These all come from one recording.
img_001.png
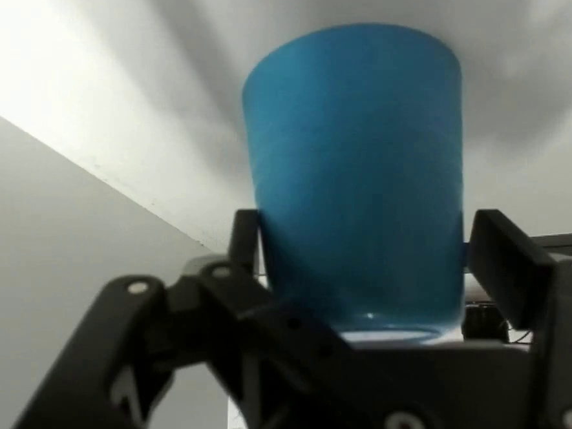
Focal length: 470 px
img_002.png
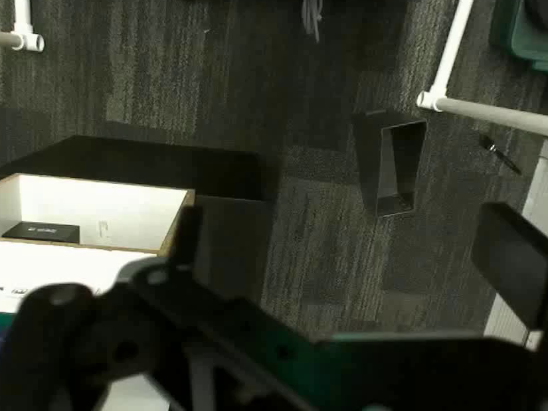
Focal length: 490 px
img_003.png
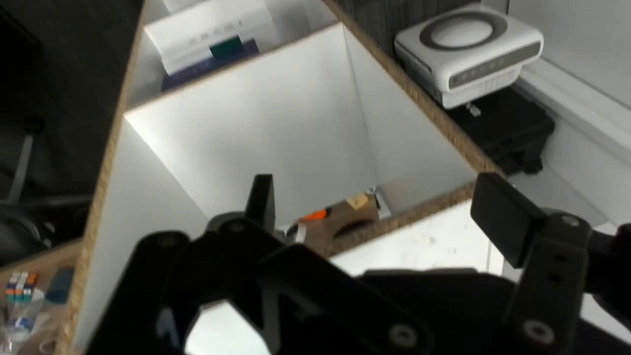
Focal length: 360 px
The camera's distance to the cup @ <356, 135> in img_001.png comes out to 13.1 centimetres.
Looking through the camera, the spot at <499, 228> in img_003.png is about 13.6 centimetres away.
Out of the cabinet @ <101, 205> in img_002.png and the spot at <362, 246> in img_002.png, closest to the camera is the cabinet @ <101, 205> in img_002.png.
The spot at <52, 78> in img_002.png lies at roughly 115.7 centimetres from the camera.
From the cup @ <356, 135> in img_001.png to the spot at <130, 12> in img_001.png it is 7.0 centimetres.
